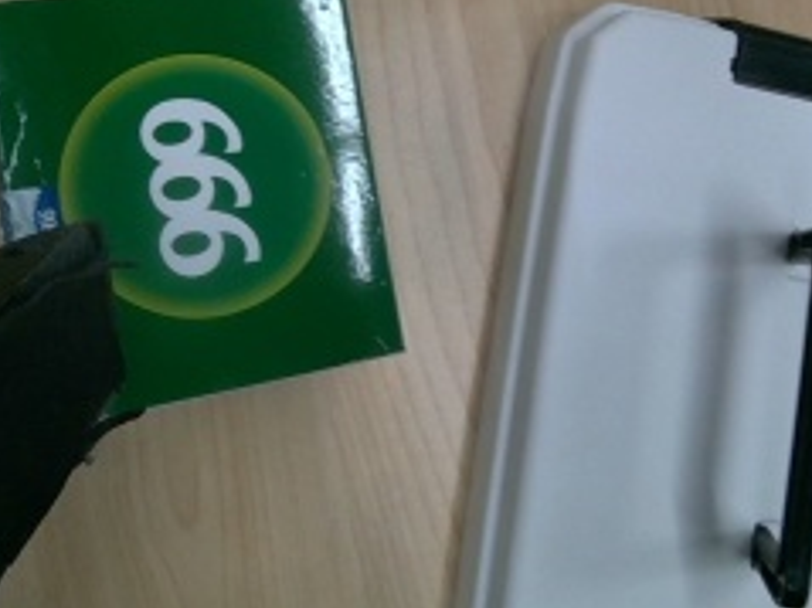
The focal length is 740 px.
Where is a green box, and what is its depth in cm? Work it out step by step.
Position in the image: (174, 96)
Edges: (1, 217), (369, 154)
Apparent size = sqrt((369 - 1)^2 + (217 - 154)^2) = 373 px
Physical size ≈ 7.4 cm
Distance = focal length * physical size / apparent size = 740 * 7.4 / 373 = 14.7 cm
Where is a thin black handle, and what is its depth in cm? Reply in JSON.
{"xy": [783, 551], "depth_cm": 19.7}
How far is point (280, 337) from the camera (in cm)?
15.4
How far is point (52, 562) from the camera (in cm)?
21.2
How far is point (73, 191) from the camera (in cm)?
14.7
